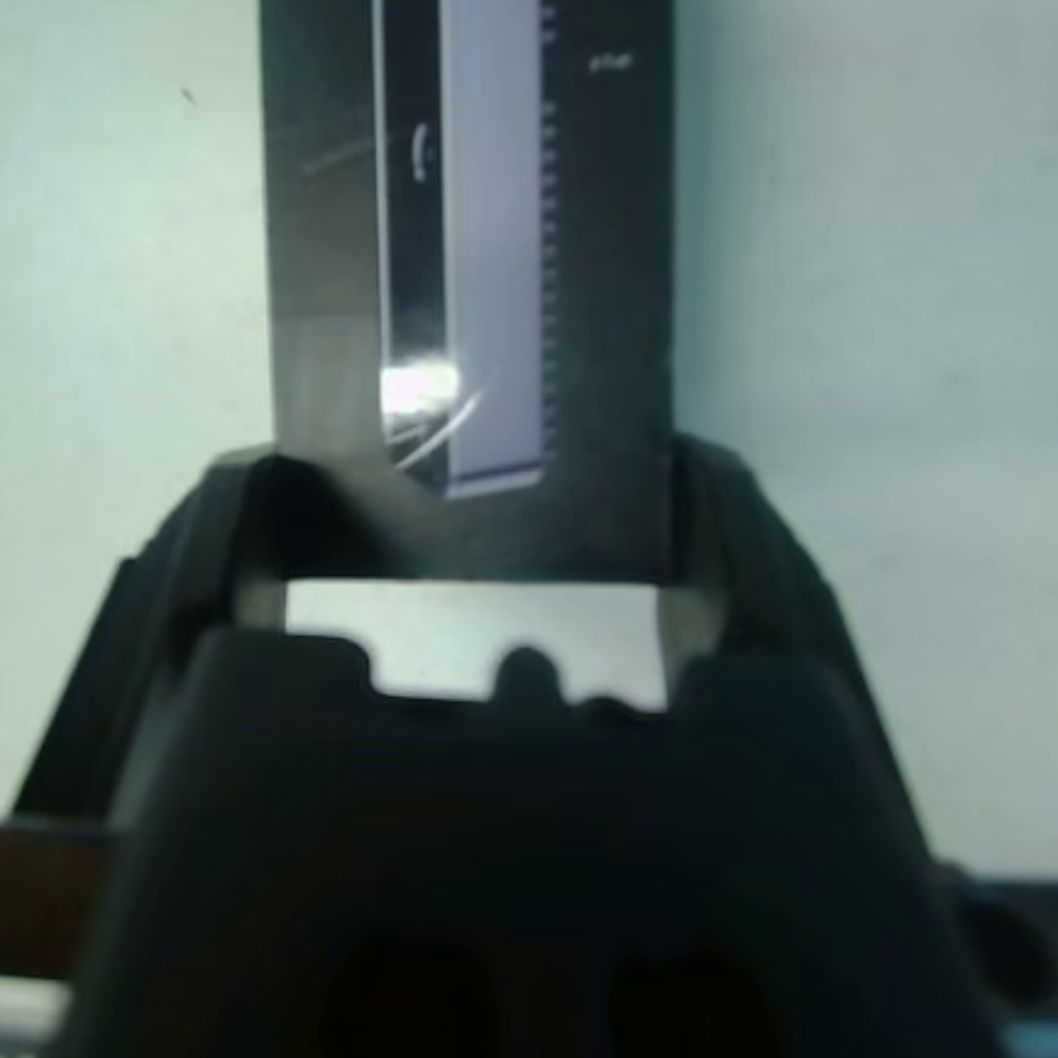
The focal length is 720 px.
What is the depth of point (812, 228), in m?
0.136
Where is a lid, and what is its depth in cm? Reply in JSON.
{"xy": [465, 196], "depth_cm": 9.9}
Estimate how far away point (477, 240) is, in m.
0.099
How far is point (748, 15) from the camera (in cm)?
13.1
